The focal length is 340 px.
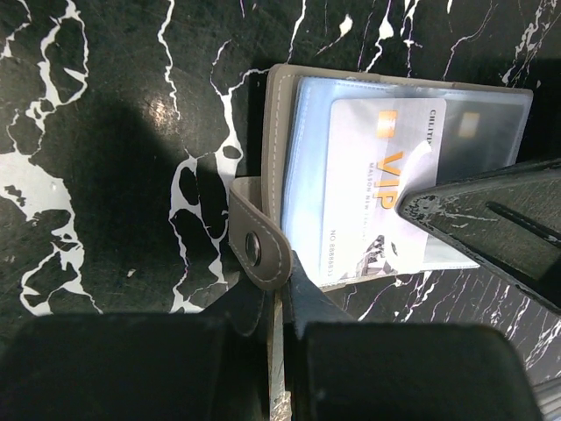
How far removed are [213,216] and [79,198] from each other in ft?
0.149

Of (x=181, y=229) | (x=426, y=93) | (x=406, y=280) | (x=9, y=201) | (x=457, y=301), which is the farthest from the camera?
(x=457, y=301)

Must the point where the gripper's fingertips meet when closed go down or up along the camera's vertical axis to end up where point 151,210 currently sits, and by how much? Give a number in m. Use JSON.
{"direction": "up", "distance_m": 0.021}

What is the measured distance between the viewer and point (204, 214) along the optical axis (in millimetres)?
130

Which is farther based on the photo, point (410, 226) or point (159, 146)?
point (410, 226)

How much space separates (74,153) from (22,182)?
0.64 inches

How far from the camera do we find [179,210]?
0.124m

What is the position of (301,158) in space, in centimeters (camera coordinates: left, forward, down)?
(-0.7, 13.1, -2.1)

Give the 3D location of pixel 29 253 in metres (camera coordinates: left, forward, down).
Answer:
(0.078, 0.105, 0.012)

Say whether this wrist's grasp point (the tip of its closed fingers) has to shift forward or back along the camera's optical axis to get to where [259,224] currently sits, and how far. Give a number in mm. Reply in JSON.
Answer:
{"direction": "back", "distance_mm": 40}

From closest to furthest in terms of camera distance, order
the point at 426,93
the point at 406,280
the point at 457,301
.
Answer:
1. the point at 426,93
2. the point at 406,280
3. the point at 457,301

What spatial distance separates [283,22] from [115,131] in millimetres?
68

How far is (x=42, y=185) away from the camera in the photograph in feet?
0.329

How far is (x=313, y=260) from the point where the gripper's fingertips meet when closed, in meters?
0.017

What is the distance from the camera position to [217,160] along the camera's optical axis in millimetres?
125

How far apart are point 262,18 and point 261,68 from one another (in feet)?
0.051

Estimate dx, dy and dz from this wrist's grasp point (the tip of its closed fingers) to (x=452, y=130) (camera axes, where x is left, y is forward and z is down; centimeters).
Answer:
(-8.2, 1.0, -5.8)

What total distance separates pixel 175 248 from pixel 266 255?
1.66 inches

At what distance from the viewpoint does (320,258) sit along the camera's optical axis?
156 mm

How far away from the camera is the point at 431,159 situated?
0.158 metres

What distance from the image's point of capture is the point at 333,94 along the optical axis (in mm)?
128

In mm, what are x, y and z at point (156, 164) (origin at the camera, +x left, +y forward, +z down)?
(42, 115, -17)

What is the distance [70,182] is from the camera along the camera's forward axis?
10.4 cm

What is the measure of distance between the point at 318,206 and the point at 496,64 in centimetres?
13.2

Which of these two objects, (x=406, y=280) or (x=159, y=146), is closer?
(x=159, y=146)

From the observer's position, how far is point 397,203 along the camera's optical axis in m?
0.161

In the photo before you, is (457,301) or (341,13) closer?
(341,13)
